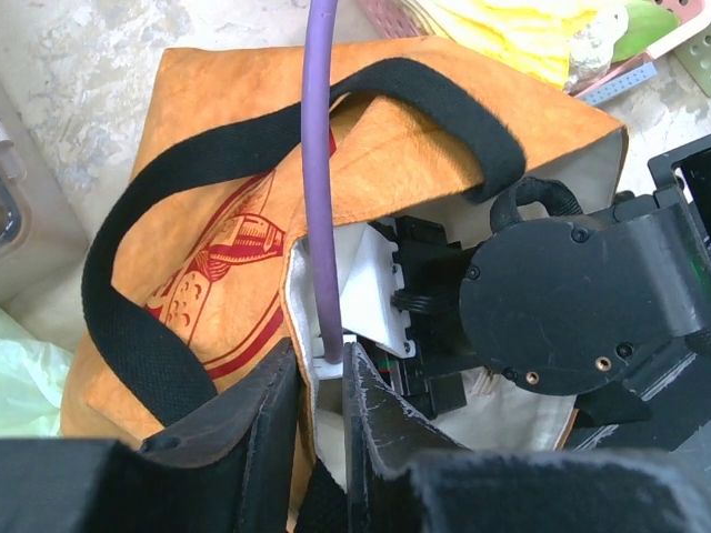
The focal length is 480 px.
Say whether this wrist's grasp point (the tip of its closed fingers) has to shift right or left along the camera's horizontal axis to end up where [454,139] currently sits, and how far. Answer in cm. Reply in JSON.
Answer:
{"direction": "right", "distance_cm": 4.8}

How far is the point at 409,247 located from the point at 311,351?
0.086m

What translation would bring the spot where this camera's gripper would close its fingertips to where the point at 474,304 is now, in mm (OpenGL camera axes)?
(51, 12, -15)

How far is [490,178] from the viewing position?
6.80 inches

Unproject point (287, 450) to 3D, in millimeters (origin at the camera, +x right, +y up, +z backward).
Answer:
(-15, -40, -103)

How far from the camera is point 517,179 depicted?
17.6cm

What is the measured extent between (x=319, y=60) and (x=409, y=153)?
2.51 inches

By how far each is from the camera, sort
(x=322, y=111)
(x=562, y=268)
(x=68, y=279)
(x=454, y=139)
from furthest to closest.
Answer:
(x=68, y=279)
(x=454, y=139)
(x=562, y=268)
(x=322, y=111)

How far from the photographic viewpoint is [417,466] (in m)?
0.033

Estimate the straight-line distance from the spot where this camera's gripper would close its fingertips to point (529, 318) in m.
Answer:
0.067

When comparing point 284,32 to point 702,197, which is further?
point 284,32

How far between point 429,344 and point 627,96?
0.373m

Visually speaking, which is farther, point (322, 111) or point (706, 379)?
point (706, 379)

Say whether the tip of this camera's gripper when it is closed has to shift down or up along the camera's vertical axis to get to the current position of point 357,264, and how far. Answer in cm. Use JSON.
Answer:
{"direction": "up", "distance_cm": 2.6}

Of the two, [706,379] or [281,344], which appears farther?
[706,379]

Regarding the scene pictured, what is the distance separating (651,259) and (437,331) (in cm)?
9.0

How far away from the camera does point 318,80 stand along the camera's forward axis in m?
0.123

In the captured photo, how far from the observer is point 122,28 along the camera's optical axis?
1.417 feet

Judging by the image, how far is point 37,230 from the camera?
1.013 feet

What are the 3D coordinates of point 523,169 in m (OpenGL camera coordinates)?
(0.061, 0.035, -0.174)

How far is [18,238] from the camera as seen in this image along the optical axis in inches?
11.72

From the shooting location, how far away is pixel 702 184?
180mm

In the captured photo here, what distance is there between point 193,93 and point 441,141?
213 mm

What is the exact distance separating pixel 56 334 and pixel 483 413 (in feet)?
1.181

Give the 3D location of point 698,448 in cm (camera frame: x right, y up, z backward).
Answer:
(28.9, -15.3, -40.2)

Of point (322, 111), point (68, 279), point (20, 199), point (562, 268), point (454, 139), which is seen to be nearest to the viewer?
point (322, 111)

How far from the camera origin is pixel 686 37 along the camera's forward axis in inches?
14.15
